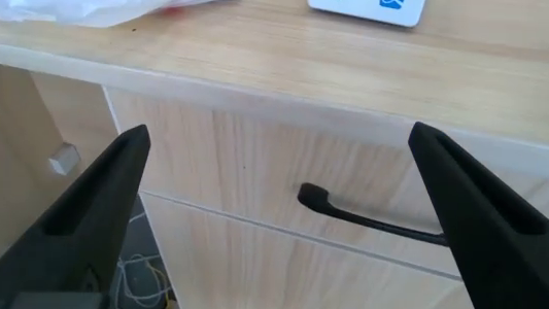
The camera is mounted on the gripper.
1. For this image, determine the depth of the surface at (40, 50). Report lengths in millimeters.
253 mm
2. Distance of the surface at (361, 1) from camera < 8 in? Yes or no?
no
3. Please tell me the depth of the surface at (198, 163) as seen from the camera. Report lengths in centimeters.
28.1 cm
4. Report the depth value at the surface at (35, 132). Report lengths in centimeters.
109.0 cm
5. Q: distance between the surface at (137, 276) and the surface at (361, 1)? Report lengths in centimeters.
113.4 cm
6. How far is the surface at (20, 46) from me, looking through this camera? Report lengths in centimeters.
25.8 cm
